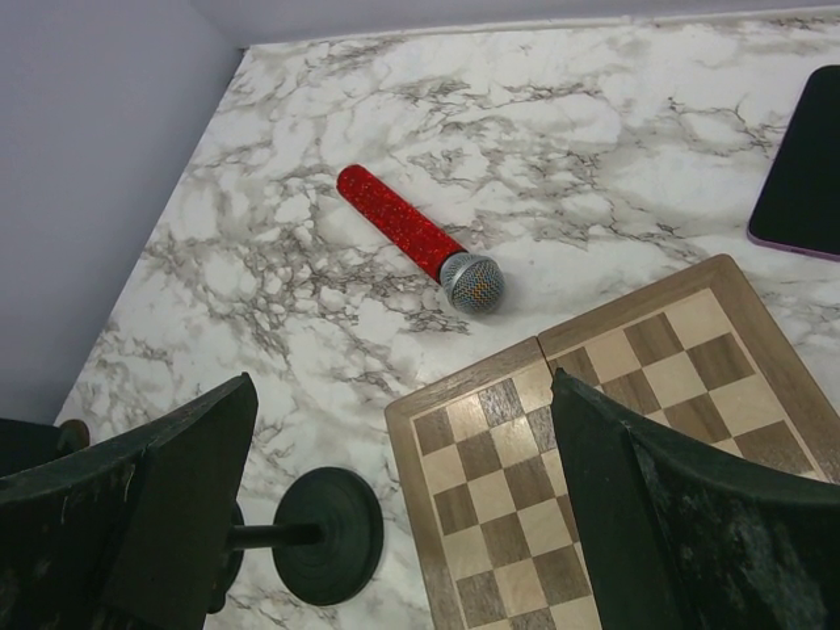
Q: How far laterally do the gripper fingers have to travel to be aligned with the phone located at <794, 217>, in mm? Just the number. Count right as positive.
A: 265
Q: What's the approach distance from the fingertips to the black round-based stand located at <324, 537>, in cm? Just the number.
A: 5.6
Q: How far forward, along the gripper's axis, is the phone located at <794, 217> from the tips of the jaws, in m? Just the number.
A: 0.198
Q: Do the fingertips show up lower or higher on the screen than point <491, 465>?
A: higher
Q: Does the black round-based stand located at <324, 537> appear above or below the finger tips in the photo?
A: below
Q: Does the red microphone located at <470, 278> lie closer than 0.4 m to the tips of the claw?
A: yes
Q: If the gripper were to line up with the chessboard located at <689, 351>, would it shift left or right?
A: right
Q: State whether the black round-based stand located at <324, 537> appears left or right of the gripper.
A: left
